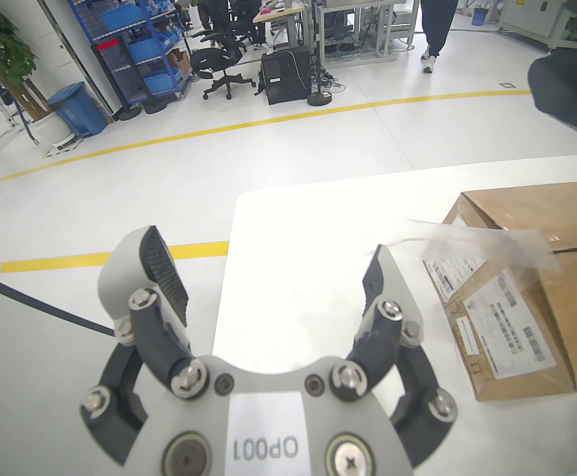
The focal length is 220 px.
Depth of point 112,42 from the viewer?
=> 7.7 ft.
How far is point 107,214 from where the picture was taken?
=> 5.4 ft.
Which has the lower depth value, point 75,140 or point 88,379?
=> Point 88,379.
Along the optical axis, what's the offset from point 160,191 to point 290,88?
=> 1.8 ft.
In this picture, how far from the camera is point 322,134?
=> 6.0 ft.
